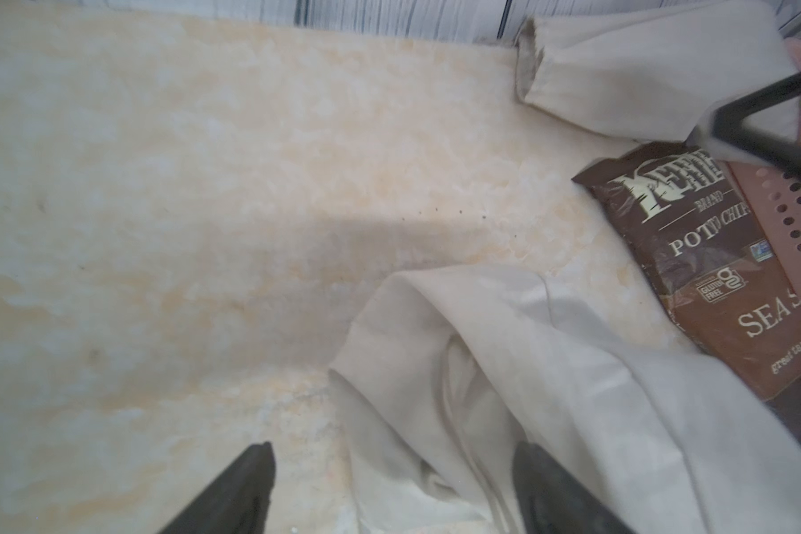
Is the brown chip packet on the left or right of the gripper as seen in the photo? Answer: Should be right.
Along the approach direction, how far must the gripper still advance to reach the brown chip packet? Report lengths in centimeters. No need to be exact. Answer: Roughly 21 cm ahead of the tips.
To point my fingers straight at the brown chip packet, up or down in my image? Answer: That's a move up.
